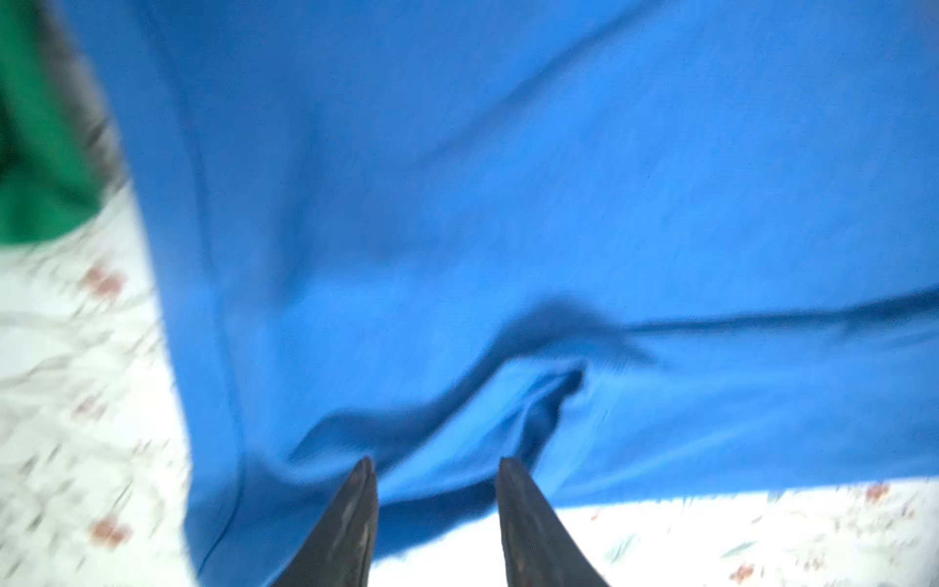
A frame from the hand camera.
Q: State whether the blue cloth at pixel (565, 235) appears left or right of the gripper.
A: right
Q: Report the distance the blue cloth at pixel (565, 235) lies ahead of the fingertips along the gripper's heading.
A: 6.4 centimeters
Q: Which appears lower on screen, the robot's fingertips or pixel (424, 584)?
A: pixel (424, 584)
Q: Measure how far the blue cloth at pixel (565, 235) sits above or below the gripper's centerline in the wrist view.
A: up by 4.8 centimeters
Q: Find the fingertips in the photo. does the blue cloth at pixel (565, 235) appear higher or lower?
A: higher
